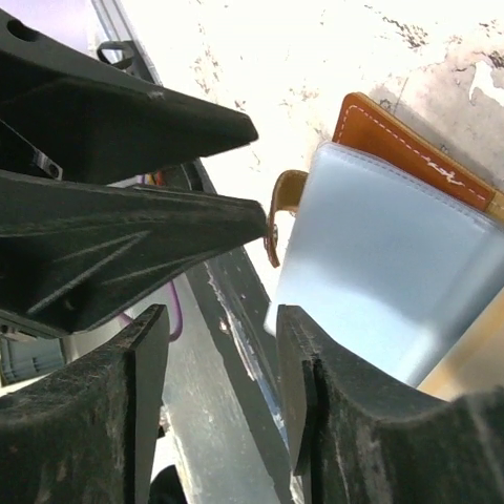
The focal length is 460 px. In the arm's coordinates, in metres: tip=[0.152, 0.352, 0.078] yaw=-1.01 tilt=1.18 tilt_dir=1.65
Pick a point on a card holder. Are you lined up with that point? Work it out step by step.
Card holder: at (400, 259)
Spot straight below the gripper: (300, 292)
Gap right in the image: about 0.030 m
Gap up in the image: about 0.023 m
Image right, in the arm's axes = (cos(yaw), sin(yaw)) = (cos(-1.01), sin(-1.01)) = (0.532, -0.847)
Image up, in the arm's axes = (-sin(yaw), cos(yaw)) = (0.847, 0.532)
Move = gap right * image right + gap up * image up = 0.030 * (0.532, -0.847) + 0.023 * (0.847, 0.532) = (0.035, -0.013) m
Goal = tip + move = (0.152, 0.352) + (0.035, -0.013) = (0.187, 0.339) m
Distance to move = sqrt(0.035^2 + (-0.013)^2) = 0.037 m
Lined up (within 0.02 m)? 0.037 >= 0.02, so no
